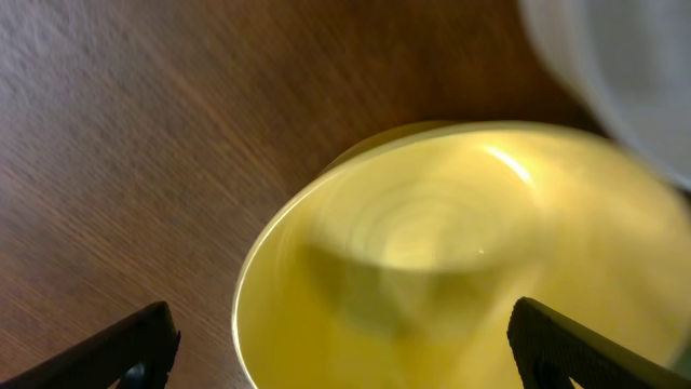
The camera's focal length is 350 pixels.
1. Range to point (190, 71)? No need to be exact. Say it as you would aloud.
eleven centimetres
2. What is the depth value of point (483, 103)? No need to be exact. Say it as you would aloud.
eleven centimetres
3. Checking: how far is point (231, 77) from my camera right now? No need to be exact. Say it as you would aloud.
eleven centimetres
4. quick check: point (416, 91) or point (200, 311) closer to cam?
point (416, 91)
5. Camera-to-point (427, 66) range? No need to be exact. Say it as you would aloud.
eleven centimetres
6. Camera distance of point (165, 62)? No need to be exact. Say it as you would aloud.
eleven centimetres
